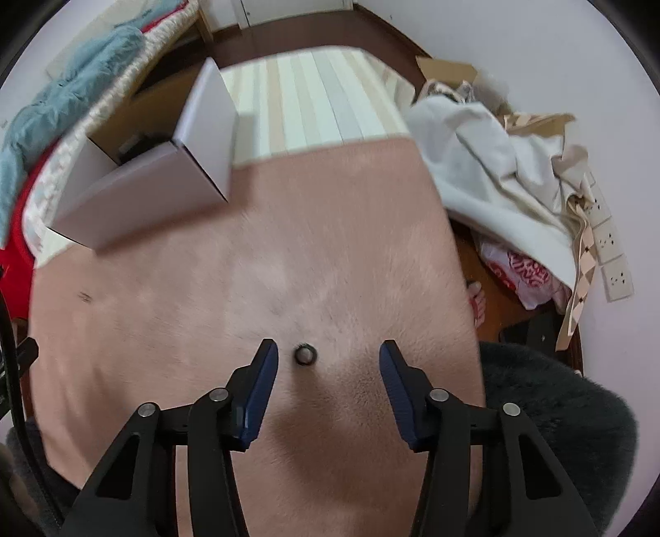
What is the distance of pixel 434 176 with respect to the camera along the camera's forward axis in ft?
1.858

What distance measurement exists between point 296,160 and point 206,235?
0.090 m

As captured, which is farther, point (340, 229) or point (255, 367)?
point (340, 229)

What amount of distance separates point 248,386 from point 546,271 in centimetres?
56.8

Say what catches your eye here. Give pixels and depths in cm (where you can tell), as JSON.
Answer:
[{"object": "pink plush cloth", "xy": [256, 264], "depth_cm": 16.4}, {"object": "small dark metal ring", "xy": [305, 355]}]

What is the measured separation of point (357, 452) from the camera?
0.425ft

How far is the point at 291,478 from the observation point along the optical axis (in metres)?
0.127

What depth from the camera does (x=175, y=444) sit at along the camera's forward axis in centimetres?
6.2

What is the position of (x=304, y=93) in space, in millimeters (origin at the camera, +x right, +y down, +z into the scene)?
(-25, -191, 208)

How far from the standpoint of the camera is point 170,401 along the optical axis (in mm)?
144

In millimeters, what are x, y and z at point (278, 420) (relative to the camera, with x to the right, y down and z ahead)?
(-31, 86, 138)

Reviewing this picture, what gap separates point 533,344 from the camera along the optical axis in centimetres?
50.9

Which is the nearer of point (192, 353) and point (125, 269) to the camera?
point (192, 353)

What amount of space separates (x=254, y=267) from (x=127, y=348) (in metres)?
0.134

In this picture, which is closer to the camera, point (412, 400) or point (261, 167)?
point (412, 400)

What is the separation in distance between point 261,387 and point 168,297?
4.89 inches

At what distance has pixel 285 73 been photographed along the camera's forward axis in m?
0.224

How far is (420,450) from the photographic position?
0.065 meters
